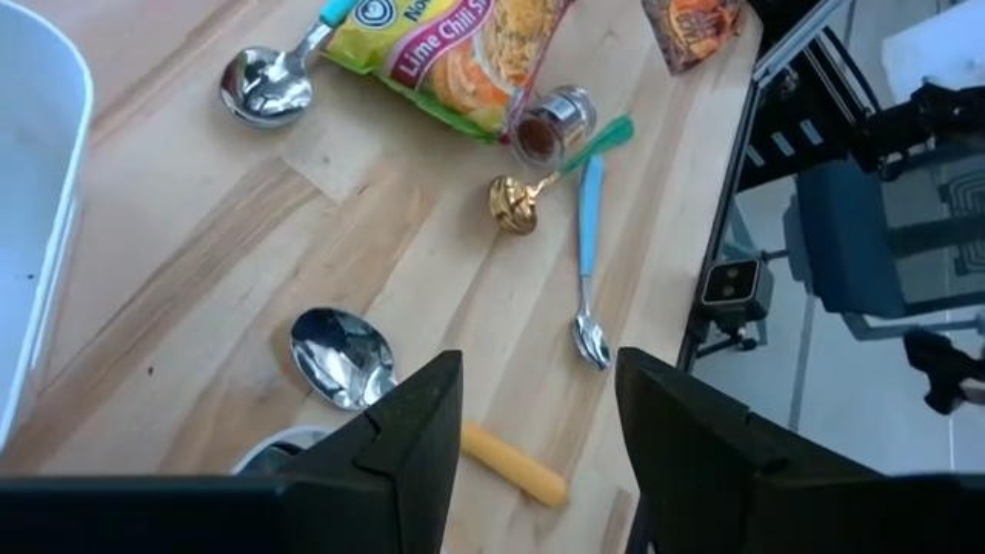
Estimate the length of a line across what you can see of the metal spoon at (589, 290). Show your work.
Physical span ≈ 13.9 cm
Endpoints: (586, 167), (592, 361)
Span in the image = √((592 − 586)² + (361 − 167)²) = 194 px
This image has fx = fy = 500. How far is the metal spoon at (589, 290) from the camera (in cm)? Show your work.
Distance from the camera = focal length × physical span ÷ span in the image = 500 × 13.9 ÷ 194 = 35.8 cm
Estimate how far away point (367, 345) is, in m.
0.241
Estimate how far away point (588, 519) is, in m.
0.316
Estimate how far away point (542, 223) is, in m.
0.342
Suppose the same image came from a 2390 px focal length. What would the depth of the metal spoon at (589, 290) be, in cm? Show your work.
Distance from the camera = focal length × physical span ÷ span in the image = 2390 × 13.9 ÷ 194 = 171.2 cm
